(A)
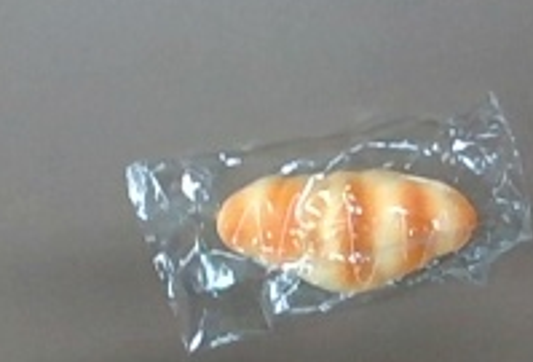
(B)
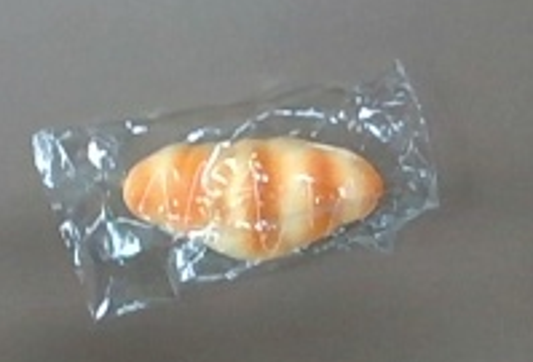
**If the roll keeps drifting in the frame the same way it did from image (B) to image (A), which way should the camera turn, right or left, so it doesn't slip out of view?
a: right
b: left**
a

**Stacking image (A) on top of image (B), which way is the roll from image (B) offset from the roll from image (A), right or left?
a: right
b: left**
b

